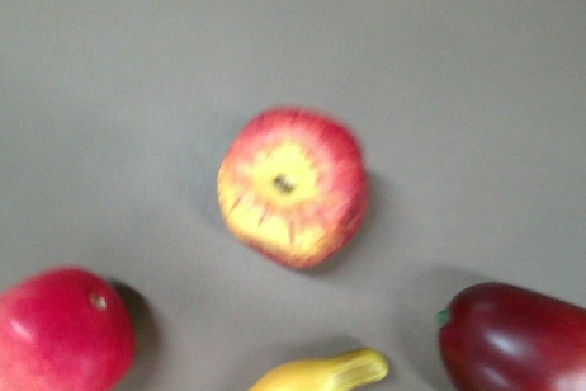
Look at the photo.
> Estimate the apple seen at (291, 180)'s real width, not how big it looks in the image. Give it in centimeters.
Somewhere near 6.7 centimeters.
